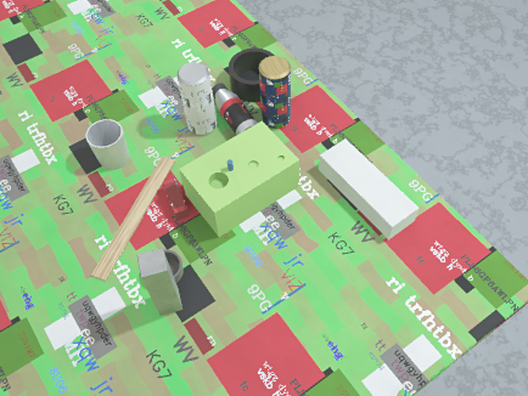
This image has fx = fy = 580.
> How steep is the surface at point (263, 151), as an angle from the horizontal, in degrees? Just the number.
0
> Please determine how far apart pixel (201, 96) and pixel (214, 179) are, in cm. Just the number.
14.6
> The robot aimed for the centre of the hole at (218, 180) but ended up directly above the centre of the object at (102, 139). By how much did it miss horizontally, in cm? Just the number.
22.0
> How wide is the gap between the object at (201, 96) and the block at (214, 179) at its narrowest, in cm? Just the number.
8.5
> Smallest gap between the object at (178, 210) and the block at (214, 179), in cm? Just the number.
0.7
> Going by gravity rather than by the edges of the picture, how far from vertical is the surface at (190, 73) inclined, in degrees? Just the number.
90
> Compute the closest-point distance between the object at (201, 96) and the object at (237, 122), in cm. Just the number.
0.8
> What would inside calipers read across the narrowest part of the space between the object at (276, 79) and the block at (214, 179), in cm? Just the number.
4.5
